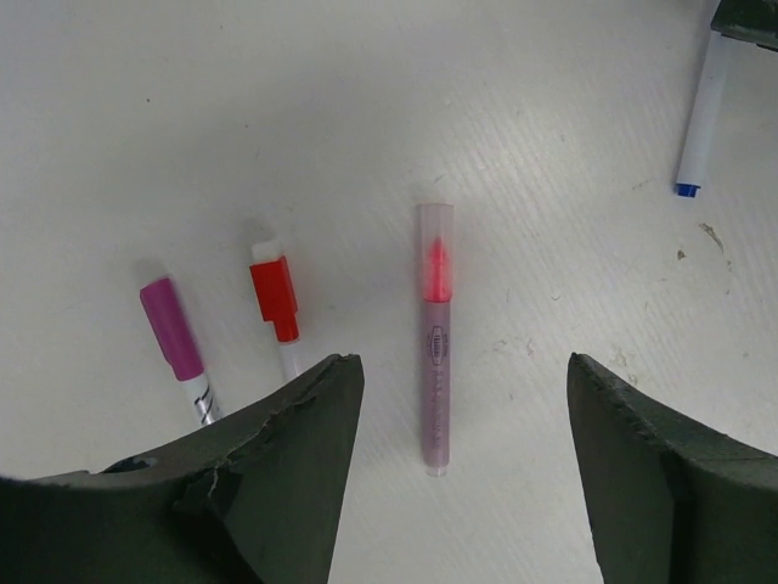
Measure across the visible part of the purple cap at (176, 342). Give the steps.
True span ≈ 4.1 cm
Opposite edges: (153, 283), (190, 378)
Span in the image = √((190 - 153)² + (378 - 283)²) = 102 px
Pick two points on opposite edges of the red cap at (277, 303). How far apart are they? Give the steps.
True span ≈ 3.3 cm
Opposite edges: (267, 262), (287, 342)
Span in the image = √((287 - 267)² + (342 - 262)²) = 82 px
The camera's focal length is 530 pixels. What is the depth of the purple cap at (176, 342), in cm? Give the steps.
Depth = focal length · true span / span in the image = 530 · 4.1 / 102 = 21.3 cm
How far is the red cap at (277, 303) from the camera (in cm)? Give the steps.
Depth = focal length · true span / span in the image = 530 · 3.3 / 82 = 21.3 cm
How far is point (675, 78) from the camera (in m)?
0.213
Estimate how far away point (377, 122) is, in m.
0.206
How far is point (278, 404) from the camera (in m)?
0.101
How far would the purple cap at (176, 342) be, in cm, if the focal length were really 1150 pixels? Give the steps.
Depth = focal length · true span / span in the image = 1150 · 4.1 / 102 = 46.2 cm
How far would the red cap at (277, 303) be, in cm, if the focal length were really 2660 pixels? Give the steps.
Depth = focal length · true span / span in the image = 2660 · 3.3 / 82 = 107.0 cm
